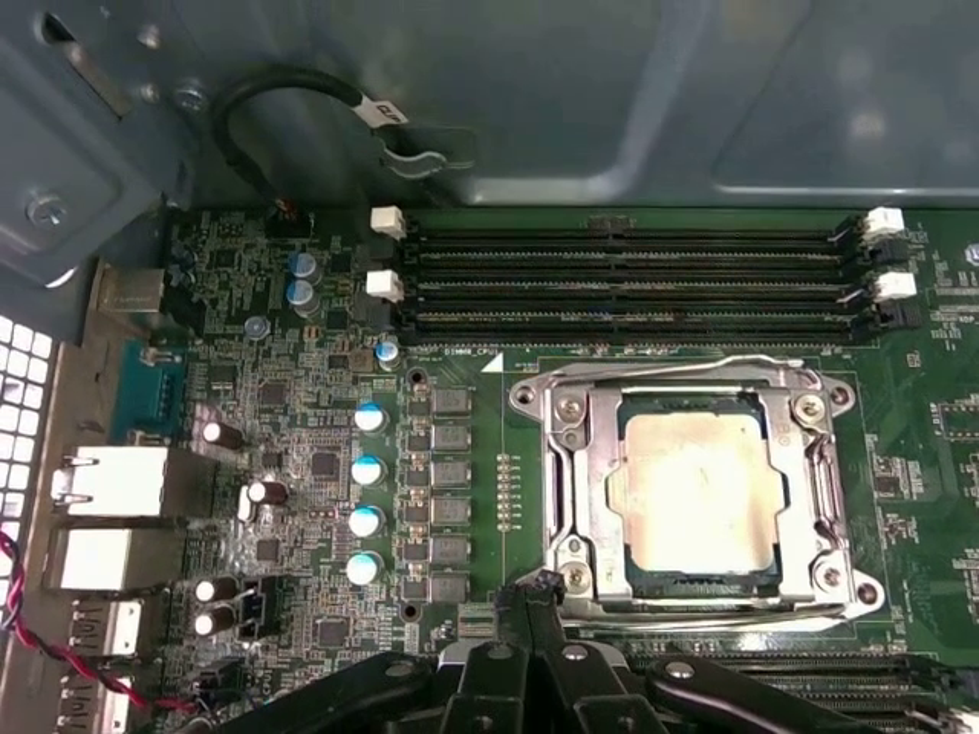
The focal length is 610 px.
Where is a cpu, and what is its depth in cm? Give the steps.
Position in the image: (696, 490)
Endpoints: (606, 492), (782, 492)
Span in the image = 782 - 606 = 176 px
True span ≈ 4.9 cm
Depth = focal length * true span / span in the image = 610 * 4.9 / 176 = 17.0 cm
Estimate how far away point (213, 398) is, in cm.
18.2
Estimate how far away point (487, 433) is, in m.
0.180
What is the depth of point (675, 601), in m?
0.162
